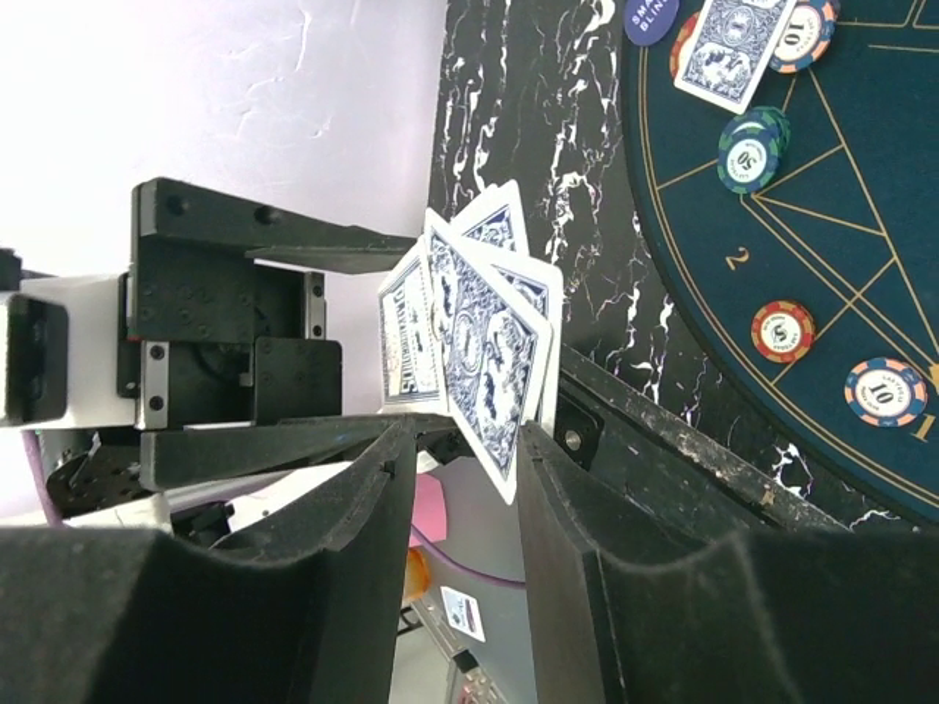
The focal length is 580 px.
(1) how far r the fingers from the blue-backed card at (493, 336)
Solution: 1.4 inches, roughly.
